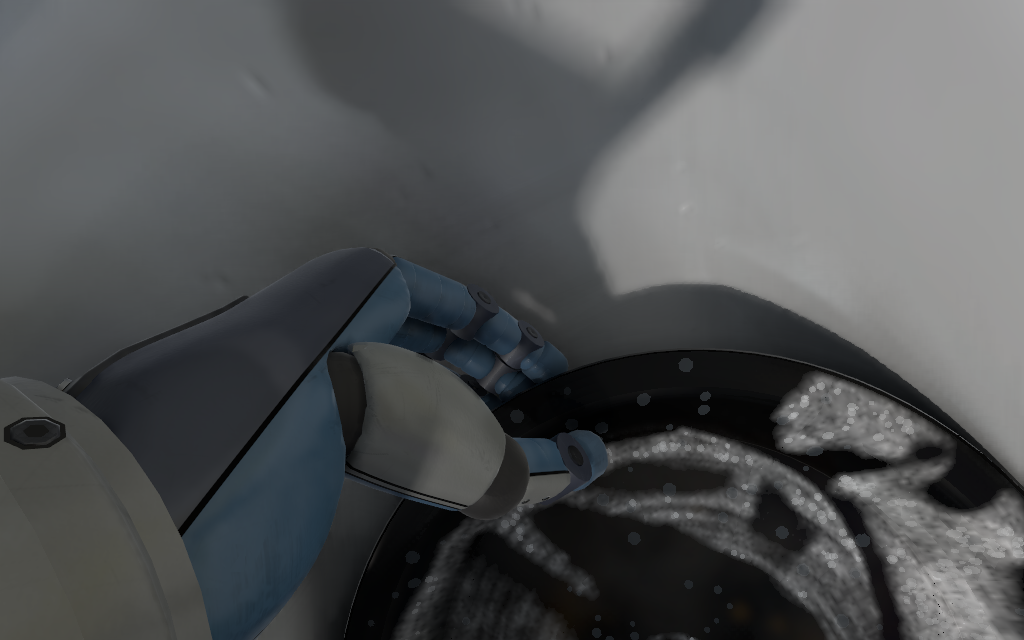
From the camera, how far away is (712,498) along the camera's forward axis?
0.536 ft

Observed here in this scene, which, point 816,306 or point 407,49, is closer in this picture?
point 407,49

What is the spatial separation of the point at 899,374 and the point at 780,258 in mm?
53

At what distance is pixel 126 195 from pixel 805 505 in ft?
0.72

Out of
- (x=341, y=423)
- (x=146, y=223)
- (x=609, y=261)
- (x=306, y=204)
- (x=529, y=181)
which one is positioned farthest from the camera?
(x=609, y=261)

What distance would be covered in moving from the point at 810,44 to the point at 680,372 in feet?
0.31

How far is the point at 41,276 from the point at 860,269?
22.4cm

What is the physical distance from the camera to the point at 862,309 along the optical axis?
15.5 centimetres

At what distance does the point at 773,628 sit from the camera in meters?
0.16

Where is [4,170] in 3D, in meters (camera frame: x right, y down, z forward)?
(-0.108, -0.032, 0.100)

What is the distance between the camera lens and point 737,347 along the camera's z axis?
0.20 m

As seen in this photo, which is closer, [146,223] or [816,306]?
[146,223]

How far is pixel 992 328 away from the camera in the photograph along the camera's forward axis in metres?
0.12

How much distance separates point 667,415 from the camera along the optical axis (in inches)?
6.25

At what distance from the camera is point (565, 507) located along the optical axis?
16.9 cm

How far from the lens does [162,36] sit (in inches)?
4.09

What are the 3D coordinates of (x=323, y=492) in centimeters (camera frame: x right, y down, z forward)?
(-2.7, 2.5, 6.8)

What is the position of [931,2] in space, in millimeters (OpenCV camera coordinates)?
(86, -65, 96)

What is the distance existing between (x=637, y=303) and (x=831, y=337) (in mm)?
70

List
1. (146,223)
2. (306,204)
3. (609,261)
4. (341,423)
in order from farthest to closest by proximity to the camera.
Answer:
(609,261)
(306,204)
(146,223)
(341,423)

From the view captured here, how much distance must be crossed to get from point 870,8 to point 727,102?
0.05 m

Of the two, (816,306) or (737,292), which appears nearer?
(816,306)

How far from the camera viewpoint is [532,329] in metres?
0.16
